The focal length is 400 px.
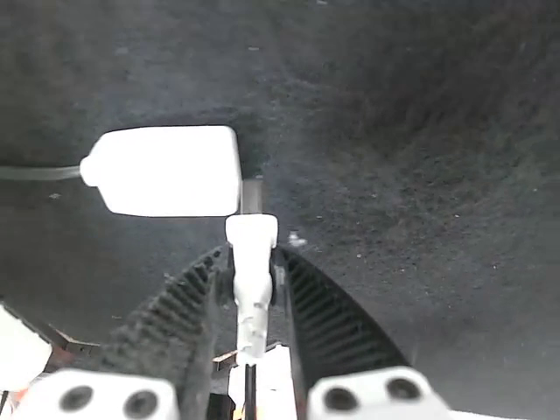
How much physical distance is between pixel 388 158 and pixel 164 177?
0.08 meters

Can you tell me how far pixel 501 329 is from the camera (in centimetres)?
23.6

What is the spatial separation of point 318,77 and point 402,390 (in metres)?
0.10

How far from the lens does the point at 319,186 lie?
0.16 meters

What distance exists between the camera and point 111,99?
0.14 metres

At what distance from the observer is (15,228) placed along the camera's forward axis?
0.607ft

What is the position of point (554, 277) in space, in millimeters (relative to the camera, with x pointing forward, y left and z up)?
(201, -141, -37)

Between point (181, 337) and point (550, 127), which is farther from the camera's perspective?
point (550, 127)

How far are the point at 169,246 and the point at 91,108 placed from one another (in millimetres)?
75

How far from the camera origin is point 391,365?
0.08 meters

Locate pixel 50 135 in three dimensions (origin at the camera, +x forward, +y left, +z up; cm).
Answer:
(15.0, 8.4, 2.6)

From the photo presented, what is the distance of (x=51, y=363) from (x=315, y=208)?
0.696 ft

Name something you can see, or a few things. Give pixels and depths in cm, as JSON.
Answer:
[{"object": "small white two-prong plug", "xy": [252, 272], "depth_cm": 12.5}, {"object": "white outlet socket", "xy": [165, 171], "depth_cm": 13.9}]

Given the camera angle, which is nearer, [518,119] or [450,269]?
[518,119]

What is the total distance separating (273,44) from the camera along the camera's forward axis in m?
0.12

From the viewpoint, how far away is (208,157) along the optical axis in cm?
13.8

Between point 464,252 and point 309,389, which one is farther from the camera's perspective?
point 464,252

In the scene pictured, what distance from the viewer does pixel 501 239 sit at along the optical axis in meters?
0.18
